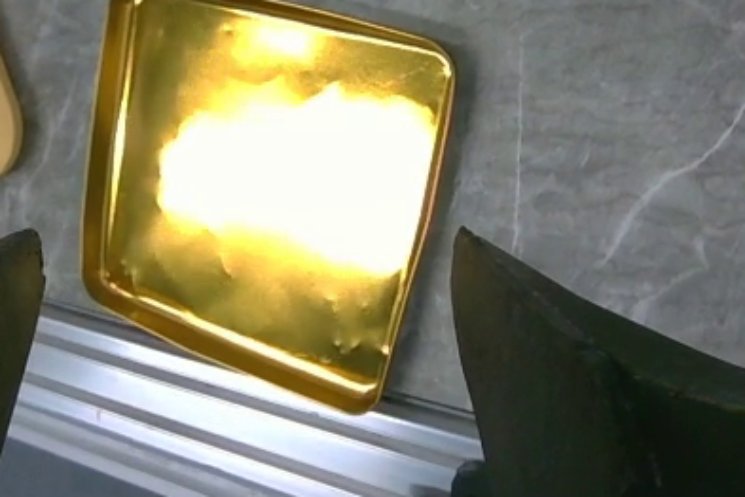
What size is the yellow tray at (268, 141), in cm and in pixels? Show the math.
Physical size ~ 17.8 cm
Edges: (215, 358), (294, 6)
Size in the image = sqrt((294 - 215)**2 + (358 - 6)**2) = 361 px
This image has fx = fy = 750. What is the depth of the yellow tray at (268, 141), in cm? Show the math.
Depth = focal length * physical size / size in the image = 750 * 17.8 / 361 = 37.0 cm
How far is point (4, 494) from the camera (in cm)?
48.2
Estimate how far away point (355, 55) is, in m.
0.33
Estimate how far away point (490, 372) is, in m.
0.12
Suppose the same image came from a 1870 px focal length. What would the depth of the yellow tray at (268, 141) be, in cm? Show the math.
Depth = focal length * physical size / size in the image = 1870 * 17.8 / 361 = 92.2 cm
